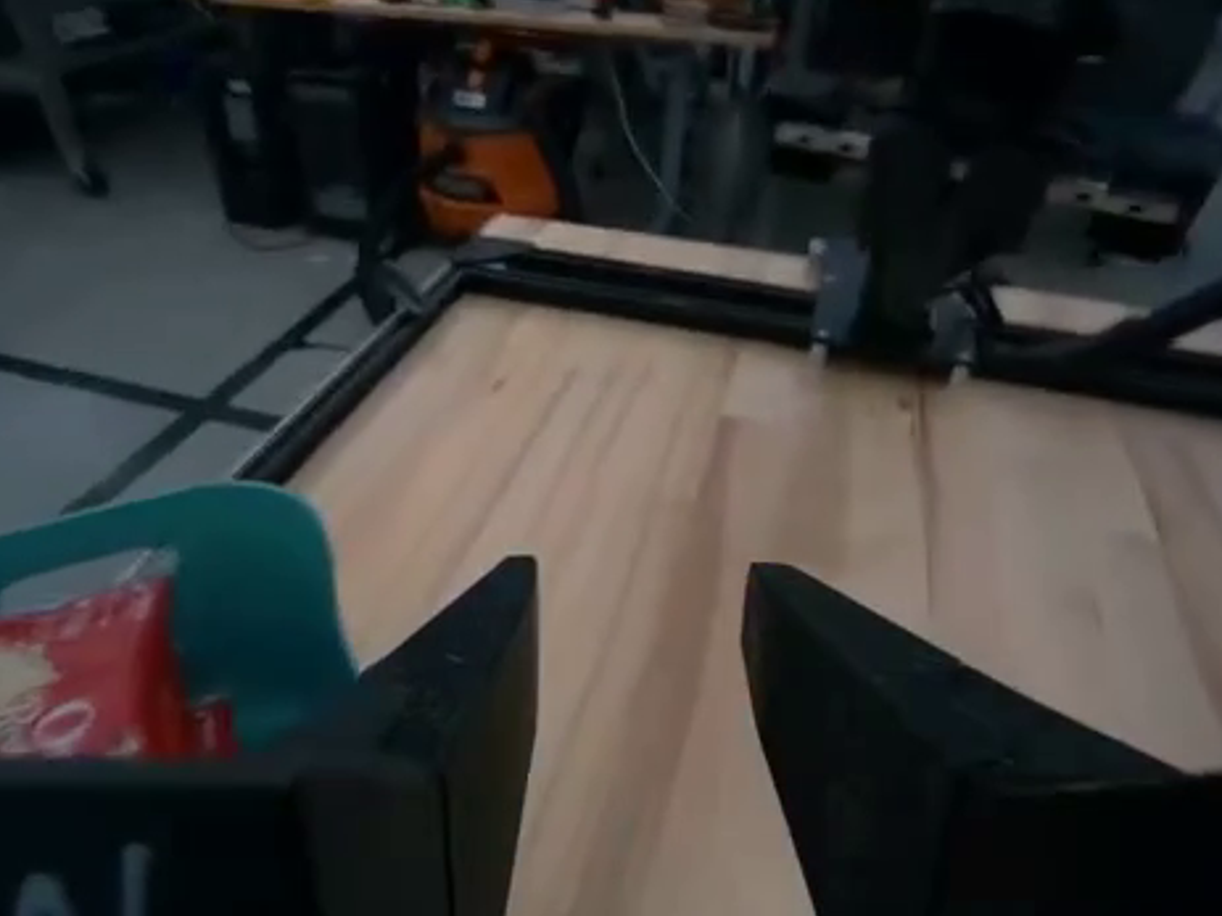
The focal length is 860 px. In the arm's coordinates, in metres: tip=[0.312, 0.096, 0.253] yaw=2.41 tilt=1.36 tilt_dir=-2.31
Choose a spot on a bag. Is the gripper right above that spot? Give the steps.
Bag: at (3, 685)
Going straight down, the gripper lands: below the picture
Gap right in the picture: about -0.183 m
Gap up in the picture: about 0.099 m
Picture right, in the arm's axes = (cos(yaw), sin(yaw)) = (cos(2.41), sin(2.41)) = (-0.744, 0.668)
Picture up, in the arm's axes = (-sin(yaw), cos(yaw)) = (-0.668, -0.744)
Move = gap right * picture right + gap up * picture up = -0.183 * (-0.744, 0.668) + 0.099 * (-0.668, -0.744) = (0.070, -0.196) m
Target = tip + move = (0.312, 0.096) + (0.070, -0.196) = (0.382, -0.100) m
Distance to move = sqrt(0.070^2 + (-0.196)^2) = 0.208 m
Lined up (within 0.02 m)? 0.208 >= 0.02, so no
